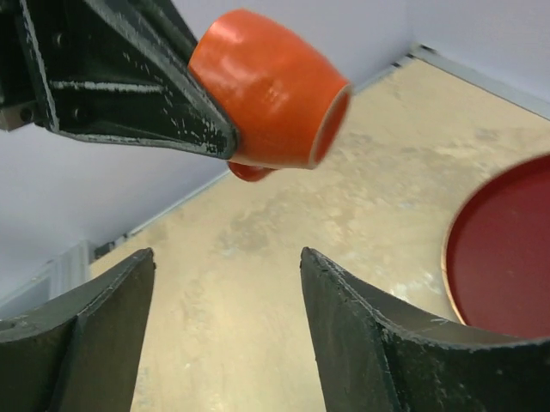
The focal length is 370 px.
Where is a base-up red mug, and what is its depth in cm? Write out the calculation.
Position in the image: (281, 90)
Edges: (196, 48), (327, 153)
Size in pixels = sqrt((327 - 196)^2 + (153 - 48)^2) = 168 px
True size: about 6.6 cm
Distance = focal length * true size / size in pixels = 370 * 6.6 / 168 = 14.5 cm
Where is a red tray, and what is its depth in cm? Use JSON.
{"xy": [514, 257], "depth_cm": 38.8}
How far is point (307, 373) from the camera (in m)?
0.414
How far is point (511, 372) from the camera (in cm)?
4.2
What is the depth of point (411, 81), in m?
0.614
